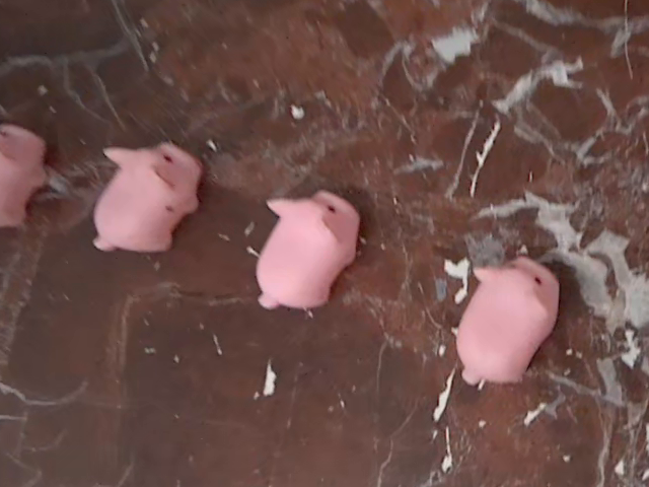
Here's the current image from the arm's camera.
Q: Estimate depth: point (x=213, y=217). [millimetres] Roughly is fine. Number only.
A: 338
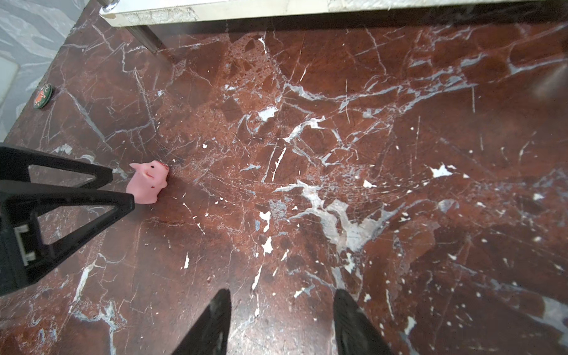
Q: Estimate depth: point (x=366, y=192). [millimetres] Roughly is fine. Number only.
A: 168
